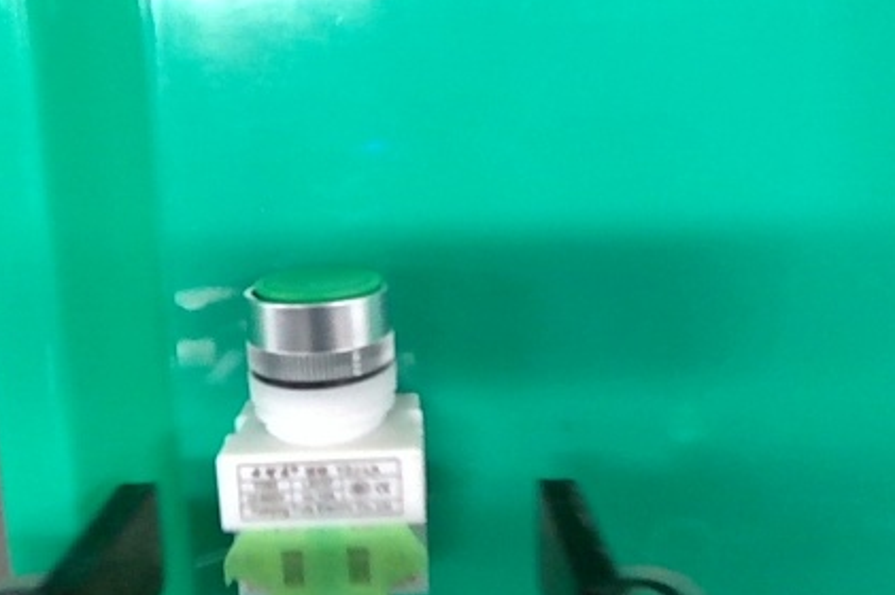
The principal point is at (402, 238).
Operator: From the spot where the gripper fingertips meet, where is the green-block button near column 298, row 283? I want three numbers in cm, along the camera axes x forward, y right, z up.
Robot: (-0.6, -0.9, 5.4)
